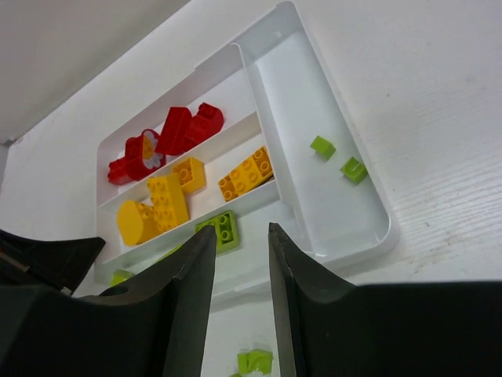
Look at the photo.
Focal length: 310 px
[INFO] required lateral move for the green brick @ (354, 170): right
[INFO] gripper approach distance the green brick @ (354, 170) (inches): 4.1
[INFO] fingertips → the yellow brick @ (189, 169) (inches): 8.9
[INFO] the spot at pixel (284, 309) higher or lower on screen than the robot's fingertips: lower
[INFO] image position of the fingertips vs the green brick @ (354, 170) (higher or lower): lower
